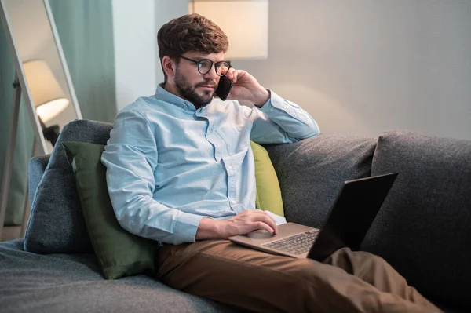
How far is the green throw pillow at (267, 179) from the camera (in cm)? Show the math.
Edge pixels: (261, 145), (271, 212)
Actual span ≈ 23.1 cm
Apparent span = √((271 - 261)² + (212 - 145)²) = 68 px
Focal length ≈ 560 px
Depth = focal length × actual span / apparent span = 560 × 23.1 / 68 = 190.2 cm
